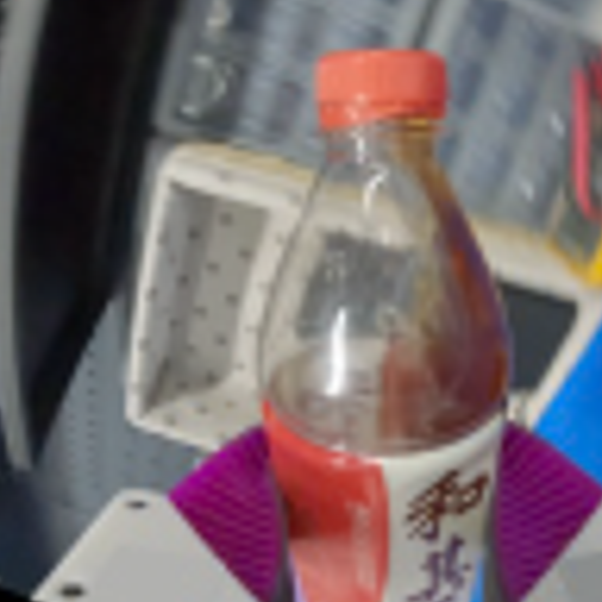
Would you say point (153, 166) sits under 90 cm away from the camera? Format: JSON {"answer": true}
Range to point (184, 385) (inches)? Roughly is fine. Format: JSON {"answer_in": 20}
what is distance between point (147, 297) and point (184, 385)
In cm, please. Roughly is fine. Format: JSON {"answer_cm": 15}
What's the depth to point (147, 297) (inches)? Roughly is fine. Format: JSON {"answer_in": 15}
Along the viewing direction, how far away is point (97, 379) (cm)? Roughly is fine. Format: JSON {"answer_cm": 78}
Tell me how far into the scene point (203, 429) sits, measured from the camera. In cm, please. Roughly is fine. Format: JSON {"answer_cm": 48}
